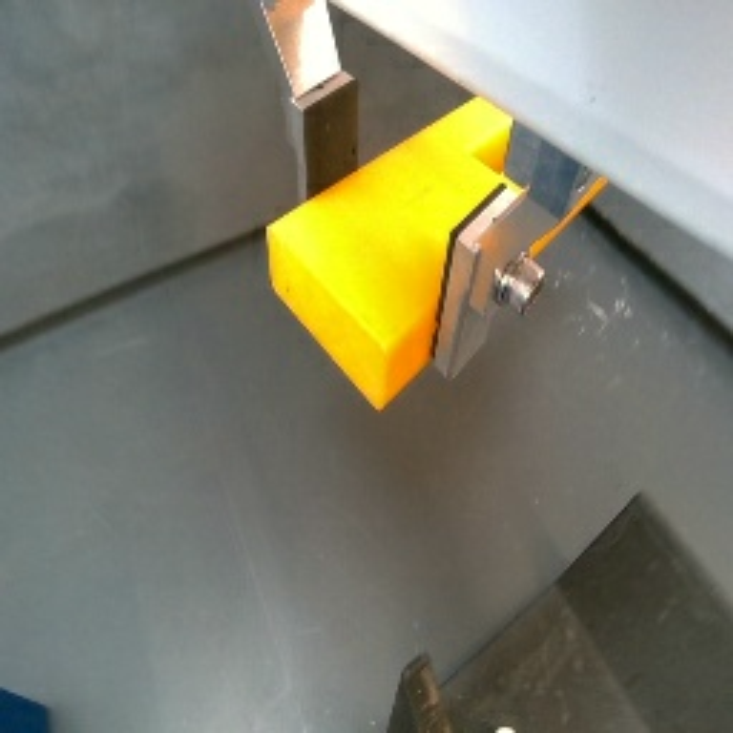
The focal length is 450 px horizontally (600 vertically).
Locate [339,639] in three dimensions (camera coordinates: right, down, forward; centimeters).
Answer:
(-0.7, 7.6, 16.7)

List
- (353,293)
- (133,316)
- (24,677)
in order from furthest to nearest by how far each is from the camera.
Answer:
(133,316), (24,677), (353,293)

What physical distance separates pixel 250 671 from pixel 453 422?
0.118 m

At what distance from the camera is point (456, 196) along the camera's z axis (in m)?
0.154

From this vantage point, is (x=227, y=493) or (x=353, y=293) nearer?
(x=353, y=293)

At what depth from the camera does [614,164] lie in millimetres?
64

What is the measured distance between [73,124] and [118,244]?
4.9cm

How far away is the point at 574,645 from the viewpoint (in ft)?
0.522

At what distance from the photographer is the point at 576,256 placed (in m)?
0.271

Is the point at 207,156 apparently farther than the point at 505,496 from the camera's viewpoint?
Yes

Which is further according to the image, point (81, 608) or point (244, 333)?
point (244, 333)

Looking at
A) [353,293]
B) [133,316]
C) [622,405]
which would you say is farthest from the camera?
[133,316]

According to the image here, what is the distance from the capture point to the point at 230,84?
256mm

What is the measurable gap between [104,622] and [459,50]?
0.610 feet

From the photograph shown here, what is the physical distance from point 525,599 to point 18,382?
0.819 ft

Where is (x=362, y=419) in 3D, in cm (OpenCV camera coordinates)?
(0.2, 1.8, 21.4)

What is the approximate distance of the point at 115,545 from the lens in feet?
0.604

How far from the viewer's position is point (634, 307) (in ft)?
0.820

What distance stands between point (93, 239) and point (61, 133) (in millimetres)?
42

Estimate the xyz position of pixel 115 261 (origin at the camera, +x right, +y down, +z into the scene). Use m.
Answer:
(-0.133, -0.044, 0.244)

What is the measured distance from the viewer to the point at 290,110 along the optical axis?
138 mm

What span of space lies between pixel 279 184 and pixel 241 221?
0.028 metres

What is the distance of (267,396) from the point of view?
221mm
